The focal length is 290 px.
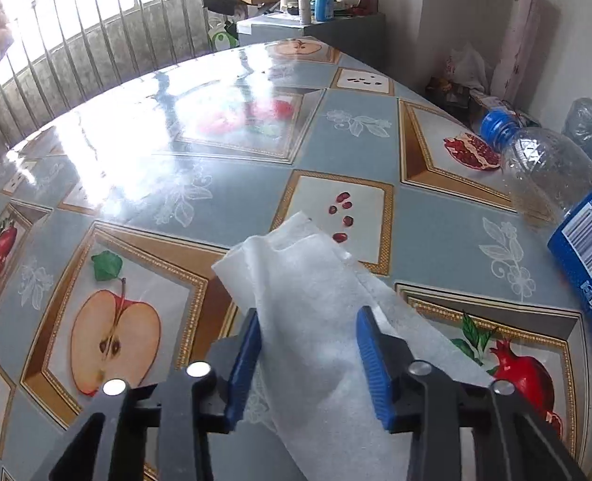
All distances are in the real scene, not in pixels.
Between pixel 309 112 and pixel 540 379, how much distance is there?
253 mm

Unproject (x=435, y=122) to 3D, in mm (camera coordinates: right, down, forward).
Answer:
(123, -106, 221)

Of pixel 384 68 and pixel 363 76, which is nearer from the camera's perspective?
pixel 363 76

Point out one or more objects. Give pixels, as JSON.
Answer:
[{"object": "barred window", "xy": [89, 3]}]

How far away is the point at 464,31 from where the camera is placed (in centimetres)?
99.0

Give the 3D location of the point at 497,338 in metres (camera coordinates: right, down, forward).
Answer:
(0.100, 0.049, 0.112)

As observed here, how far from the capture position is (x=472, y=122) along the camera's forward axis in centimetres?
105.2

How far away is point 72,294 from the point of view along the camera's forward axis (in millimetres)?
140

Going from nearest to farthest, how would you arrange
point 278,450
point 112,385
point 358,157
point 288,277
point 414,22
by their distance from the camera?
point 112,385 < point 278,450 < point 288,277 < point 358,157 < point 414,22

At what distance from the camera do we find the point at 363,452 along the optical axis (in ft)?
0.286

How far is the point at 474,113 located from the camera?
3.385 ft

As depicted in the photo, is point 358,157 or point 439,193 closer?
point 439,193

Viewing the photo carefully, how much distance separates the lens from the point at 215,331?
0.412ft

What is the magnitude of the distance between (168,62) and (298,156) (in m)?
2.238

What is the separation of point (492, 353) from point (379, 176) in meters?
0.127

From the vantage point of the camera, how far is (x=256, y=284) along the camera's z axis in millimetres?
128

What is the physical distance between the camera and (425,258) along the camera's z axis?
0.468 ft

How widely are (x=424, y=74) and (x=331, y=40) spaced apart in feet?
1.900
